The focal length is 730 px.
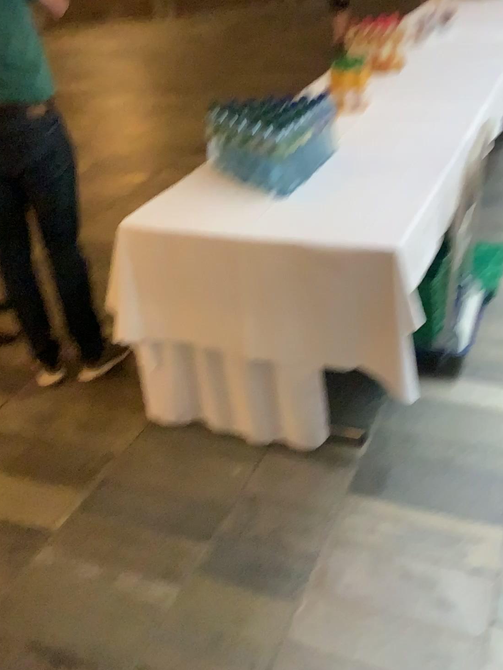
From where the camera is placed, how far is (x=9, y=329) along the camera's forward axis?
9.94 feet

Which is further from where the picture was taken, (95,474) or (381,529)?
(95,474)

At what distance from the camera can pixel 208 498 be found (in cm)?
212

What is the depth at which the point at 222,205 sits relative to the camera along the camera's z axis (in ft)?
7.00

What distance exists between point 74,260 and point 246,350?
0.79 metres

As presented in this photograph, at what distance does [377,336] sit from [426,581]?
671 millimetres

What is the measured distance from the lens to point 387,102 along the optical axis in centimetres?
255

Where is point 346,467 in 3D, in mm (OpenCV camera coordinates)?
(279, 387, 2146)

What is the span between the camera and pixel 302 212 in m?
2.00

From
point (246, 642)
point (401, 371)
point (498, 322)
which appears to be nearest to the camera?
point (246, 642)

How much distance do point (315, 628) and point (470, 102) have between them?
5.68ft

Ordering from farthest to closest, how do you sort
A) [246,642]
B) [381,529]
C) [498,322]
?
[498,322], [381,529], [246,642]

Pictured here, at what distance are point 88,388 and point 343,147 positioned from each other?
1235 millimetres

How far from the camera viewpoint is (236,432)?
2369 millimetres

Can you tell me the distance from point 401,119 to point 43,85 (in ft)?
3.77

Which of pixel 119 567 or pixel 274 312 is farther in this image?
pixel 274 312

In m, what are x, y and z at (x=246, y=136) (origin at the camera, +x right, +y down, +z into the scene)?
(-0.01, -0.61, 2.23)

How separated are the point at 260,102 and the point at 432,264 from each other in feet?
2.43

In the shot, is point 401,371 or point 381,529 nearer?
point 381,529

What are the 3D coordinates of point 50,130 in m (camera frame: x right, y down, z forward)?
(-0.67, -0.68, 2.43)

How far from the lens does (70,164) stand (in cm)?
262

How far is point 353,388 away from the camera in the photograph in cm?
236

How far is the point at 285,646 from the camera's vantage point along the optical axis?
1.69m
